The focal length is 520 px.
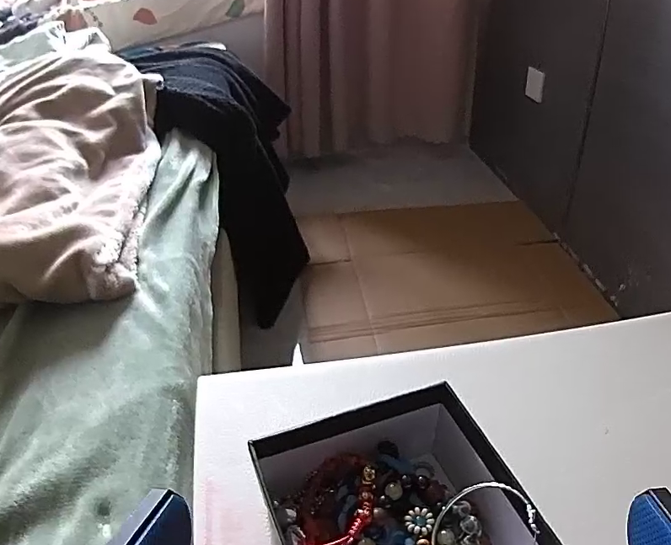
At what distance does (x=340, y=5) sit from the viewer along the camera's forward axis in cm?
141.5

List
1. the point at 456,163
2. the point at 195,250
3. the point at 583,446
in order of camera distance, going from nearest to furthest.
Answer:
the point at 583,446 → the point at 195,250 → the point at 456,163

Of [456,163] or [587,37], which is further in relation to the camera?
[456,163]

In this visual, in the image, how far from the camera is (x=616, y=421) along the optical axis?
290 mm

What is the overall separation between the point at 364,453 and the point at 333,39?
1450mm

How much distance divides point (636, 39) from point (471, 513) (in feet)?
3.379

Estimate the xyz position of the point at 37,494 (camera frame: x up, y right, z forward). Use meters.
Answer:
(-0.125, -0.187, 0.257)

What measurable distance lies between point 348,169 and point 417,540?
1.551 metres

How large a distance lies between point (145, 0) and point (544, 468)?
66.98 inches

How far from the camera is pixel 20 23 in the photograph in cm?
138.8

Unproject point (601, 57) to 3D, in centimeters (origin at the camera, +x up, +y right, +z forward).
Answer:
(50.7, 57.3, 98.8)

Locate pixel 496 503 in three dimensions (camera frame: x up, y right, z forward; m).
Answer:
(-0.107, 0.074, 0.216)

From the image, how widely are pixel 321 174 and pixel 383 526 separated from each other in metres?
1.518

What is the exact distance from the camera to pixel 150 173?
23.72 inches

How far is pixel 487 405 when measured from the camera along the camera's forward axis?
1.020 ft

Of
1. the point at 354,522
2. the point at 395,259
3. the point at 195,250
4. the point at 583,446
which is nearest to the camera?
the point at 354,522

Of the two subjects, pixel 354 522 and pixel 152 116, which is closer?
pixel 354 522

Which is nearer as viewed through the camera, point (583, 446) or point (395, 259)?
point (583, 446)

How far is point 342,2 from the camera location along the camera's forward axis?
1.416 metres

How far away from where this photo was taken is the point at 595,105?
41.21 inches

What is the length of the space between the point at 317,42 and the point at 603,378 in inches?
55.01

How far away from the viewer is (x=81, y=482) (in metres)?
0.270

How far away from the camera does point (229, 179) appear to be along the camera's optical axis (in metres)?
0.860
